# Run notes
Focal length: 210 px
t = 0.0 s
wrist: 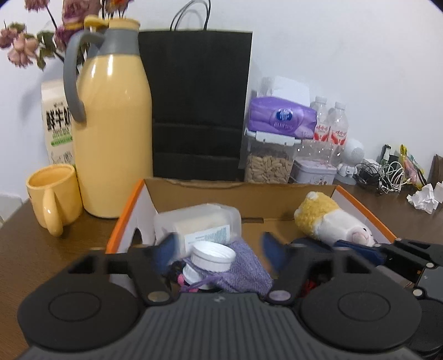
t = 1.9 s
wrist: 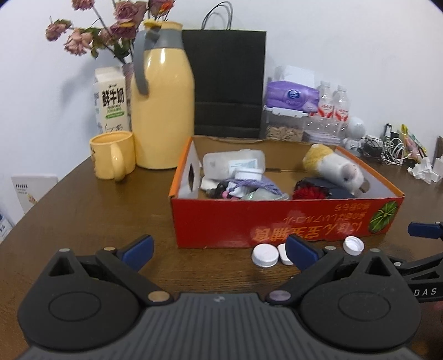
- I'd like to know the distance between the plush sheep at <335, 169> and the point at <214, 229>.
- about 225mm
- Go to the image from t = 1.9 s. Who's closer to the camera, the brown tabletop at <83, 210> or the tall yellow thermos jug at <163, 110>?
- the brown tabletop
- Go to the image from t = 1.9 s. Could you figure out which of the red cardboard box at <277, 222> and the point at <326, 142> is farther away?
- the point at <326, 142>
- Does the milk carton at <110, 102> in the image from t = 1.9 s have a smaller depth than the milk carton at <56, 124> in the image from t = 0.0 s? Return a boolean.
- false
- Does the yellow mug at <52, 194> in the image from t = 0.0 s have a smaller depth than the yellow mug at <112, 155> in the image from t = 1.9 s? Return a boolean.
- true
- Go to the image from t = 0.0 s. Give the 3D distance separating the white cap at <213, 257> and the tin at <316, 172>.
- about 359mm
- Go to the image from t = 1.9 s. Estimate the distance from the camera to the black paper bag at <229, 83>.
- about 474mm
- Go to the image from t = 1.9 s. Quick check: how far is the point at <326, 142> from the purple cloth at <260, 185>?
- about 384mm
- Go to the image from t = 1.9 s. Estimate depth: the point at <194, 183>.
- about 318mm
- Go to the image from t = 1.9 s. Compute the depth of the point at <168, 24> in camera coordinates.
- about 306mm
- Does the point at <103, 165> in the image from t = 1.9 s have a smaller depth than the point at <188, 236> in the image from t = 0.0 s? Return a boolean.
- false
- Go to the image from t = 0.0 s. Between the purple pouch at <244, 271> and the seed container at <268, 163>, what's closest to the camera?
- the purple pouch
